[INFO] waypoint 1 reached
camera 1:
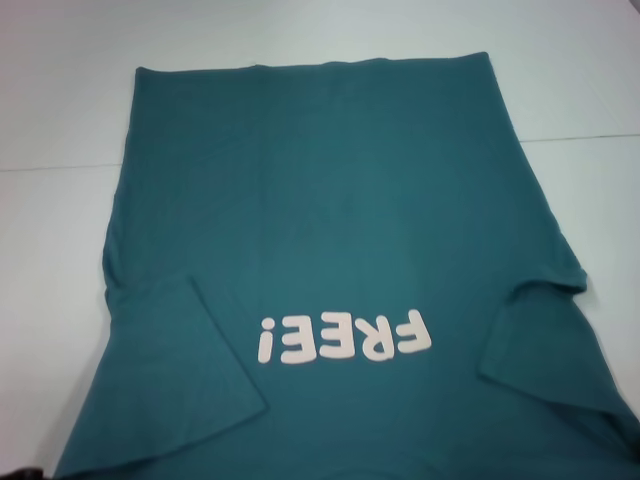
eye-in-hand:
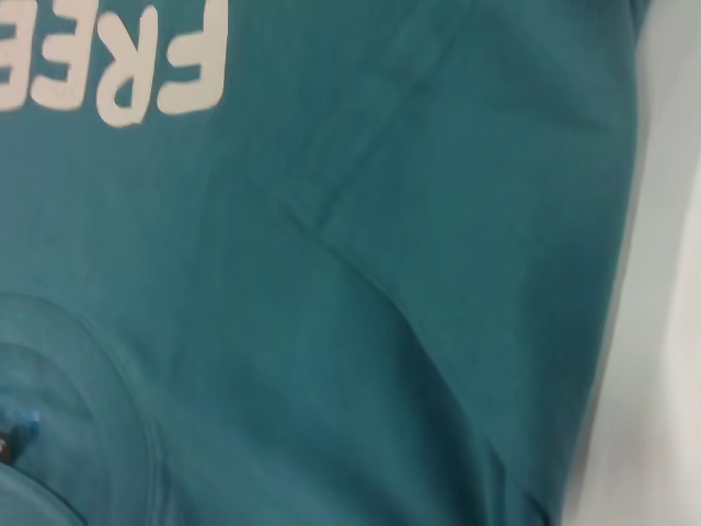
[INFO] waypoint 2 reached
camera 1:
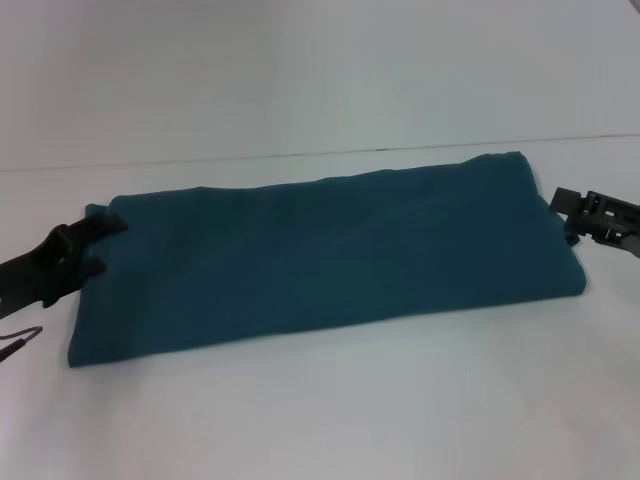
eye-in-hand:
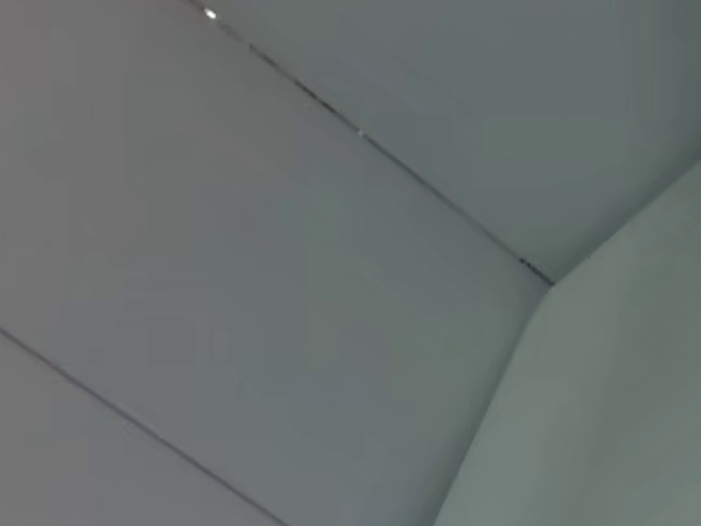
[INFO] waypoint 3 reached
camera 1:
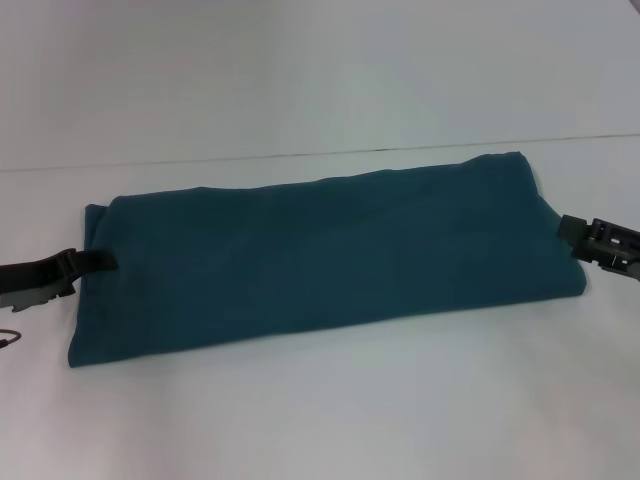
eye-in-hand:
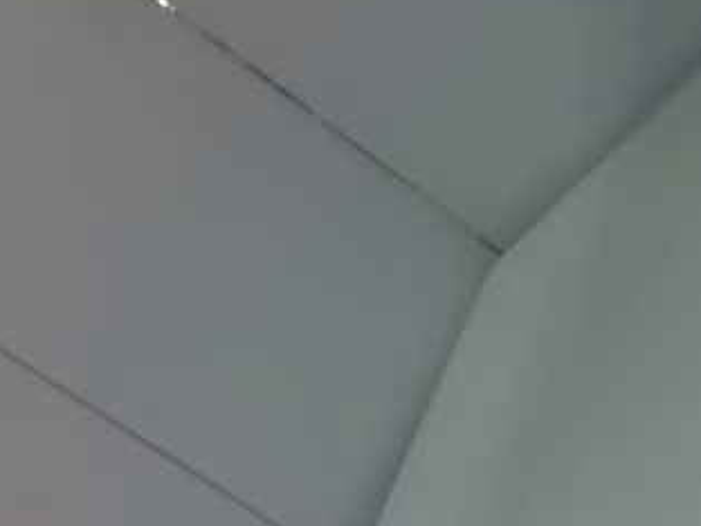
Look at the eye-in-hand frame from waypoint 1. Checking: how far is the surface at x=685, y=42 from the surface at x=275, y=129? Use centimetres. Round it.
14 cm.
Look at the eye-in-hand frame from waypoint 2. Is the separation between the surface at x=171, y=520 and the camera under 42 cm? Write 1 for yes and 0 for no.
0
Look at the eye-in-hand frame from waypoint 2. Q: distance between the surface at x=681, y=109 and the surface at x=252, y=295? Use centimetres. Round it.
38 cm.
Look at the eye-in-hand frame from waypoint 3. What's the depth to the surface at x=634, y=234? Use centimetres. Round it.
99 cm.
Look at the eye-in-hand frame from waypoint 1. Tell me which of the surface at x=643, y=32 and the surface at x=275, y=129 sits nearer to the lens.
The surface at x=643, y=32.
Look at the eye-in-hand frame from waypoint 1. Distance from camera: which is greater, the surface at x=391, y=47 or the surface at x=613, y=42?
The surface at x=391, y=47.
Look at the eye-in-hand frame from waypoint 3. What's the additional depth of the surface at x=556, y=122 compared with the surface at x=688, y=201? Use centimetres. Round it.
24 cm.
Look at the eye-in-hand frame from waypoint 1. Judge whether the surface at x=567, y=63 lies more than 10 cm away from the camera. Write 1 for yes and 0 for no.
1
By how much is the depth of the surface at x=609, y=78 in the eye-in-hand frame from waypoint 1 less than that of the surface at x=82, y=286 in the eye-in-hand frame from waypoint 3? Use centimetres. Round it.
90 cm.
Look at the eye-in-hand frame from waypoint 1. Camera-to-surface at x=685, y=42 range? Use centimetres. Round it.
20 cm.
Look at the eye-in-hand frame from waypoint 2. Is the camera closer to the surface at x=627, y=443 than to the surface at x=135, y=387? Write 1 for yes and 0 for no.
1
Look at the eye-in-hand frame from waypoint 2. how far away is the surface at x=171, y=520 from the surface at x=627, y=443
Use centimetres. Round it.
38 cm.
